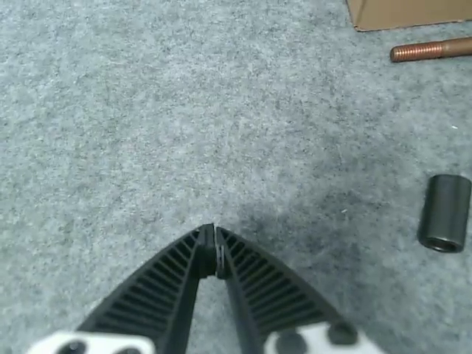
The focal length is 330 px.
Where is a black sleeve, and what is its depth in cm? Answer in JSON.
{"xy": [444, 214], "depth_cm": 15.2}
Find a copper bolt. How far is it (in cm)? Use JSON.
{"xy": [431, 50], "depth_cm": 19.9}
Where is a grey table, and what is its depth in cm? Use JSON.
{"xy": [148, 110], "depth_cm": 20.3}
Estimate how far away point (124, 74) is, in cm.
21.5
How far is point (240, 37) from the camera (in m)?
0.223
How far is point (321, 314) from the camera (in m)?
0.082
